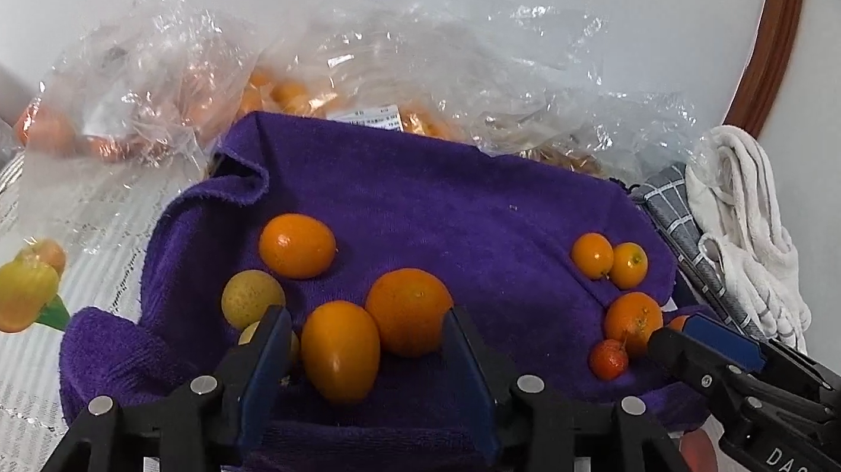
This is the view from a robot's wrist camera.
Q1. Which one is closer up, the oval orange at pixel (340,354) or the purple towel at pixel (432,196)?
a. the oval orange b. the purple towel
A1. a

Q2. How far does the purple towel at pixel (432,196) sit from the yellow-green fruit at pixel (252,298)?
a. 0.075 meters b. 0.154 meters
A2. b

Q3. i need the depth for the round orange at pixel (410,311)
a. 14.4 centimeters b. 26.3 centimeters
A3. a

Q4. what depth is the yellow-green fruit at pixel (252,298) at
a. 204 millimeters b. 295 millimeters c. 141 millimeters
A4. c

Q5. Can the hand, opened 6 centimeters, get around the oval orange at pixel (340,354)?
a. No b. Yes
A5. b

